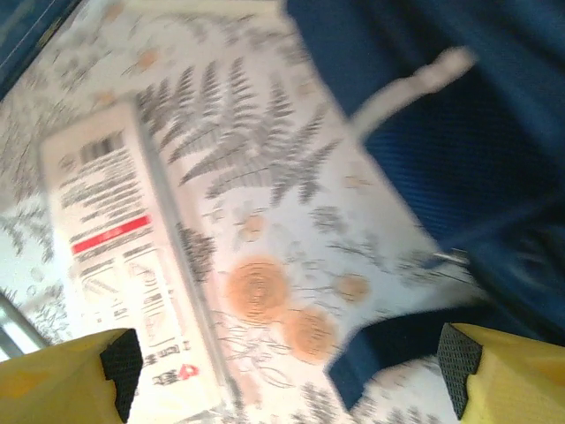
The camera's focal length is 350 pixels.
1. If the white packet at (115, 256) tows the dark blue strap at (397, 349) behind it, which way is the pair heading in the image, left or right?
left
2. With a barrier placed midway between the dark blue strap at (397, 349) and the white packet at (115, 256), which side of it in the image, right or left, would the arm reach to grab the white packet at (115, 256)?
left
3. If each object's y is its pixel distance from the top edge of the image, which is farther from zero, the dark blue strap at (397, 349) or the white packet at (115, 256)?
the dark blue strap
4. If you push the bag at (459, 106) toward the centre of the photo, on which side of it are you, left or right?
right
